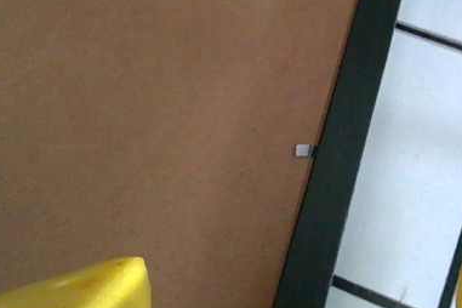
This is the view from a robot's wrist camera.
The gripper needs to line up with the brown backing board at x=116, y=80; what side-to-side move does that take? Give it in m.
That's 0.070 m left.

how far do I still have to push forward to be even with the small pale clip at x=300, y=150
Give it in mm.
It's 77 mm.

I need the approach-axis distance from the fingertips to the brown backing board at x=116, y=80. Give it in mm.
98 mm or so.

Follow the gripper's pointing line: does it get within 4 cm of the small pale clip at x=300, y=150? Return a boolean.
True

